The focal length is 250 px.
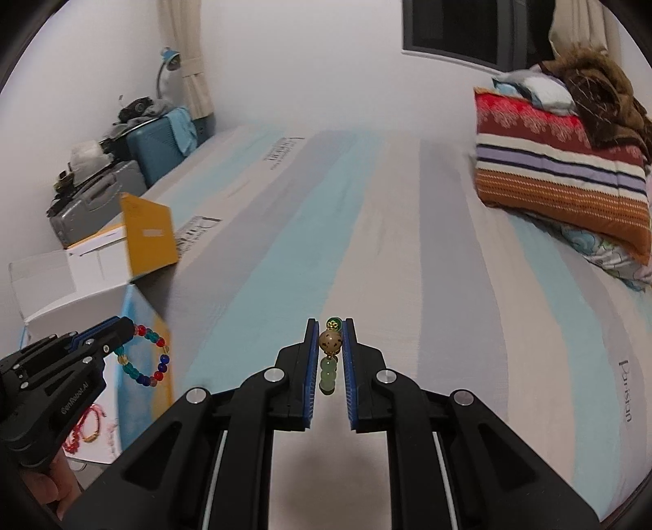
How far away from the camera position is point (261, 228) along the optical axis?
1.806ft

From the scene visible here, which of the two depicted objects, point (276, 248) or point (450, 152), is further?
point (450, 152)

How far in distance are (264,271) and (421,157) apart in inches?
28.13

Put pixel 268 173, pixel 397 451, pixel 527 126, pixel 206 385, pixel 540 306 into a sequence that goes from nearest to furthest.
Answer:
1. pixel 397 451
2. pixel 206 385
3. pixel 540 306
4. pixel 527 126
5. pixel 268 173

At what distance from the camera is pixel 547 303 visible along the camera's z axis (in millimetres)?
365

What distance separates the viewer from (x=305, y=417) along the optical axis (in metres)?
0.061

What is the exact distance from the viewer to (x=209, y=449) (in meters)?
0.050

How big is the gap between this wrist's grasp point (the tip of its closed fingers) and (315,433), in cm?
19.6

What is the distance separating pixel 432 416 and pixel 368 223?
52.6cm

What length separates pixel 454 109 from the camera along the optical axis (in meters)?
0.837

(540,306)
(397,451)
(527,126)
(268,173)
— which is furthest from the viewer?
(268,173)

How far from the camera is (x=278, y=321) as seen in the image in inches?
14.36

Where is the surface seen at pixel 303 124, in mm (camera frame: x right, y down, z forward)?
(-138, -667, 1050)

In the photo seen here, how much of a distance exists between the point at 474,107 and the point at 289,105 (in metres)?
0.842

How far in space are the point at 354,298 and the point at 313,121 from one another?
3.187 ft

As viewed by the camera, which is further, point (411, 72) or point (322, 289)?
point (411, 72)

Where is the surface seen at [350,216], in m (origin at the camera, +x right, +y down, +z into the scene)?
(0.041, -0.115, 0.583)

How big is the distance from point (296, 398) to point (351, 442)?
235mm

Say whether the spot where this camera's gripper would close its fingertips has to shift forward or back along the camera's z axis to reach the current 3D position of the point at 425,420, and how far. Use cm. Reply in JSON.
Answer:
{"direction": "back", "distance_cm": 7.6}

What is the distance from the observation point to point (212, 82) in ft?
3.063

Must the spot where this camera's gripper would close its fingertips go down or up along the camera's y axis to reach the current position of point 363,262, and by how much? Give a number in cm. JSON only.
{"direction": "up", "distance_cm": 4.2}

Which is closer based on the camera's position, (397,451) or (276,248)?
(397,451)

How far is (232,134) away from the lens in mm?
1028

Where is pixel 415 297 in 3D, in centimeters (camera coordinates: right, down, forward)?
(13.6, 5.2, 39.7)

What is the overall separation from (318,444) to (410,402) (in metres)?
0.242

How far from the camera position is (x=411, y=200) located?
2.103 feet

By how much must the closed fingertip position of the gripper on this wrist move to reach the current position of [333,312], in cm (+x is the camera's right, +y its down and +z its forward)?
(0.0, 3.5, 24.8)
